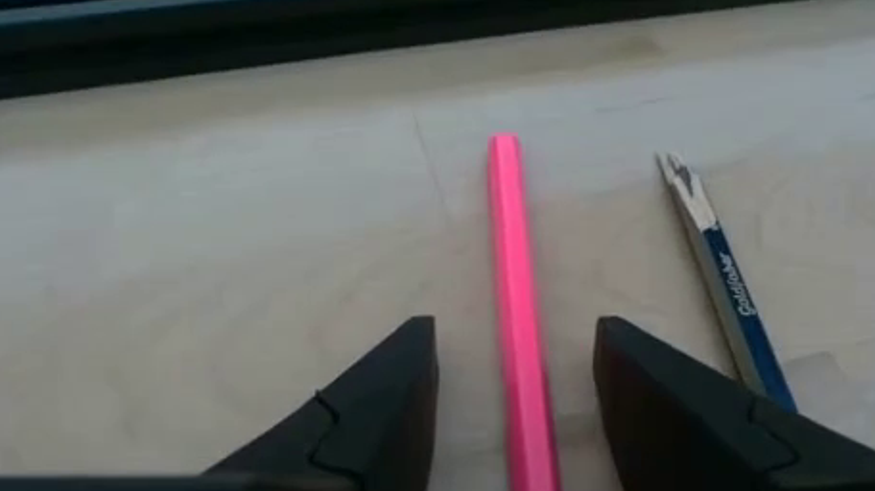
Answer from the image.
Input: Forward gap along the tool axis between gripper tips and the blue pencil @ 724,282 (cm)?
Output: Approx. 1.5 cm.
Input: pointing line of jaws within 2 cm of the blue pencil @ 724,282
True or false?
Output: False
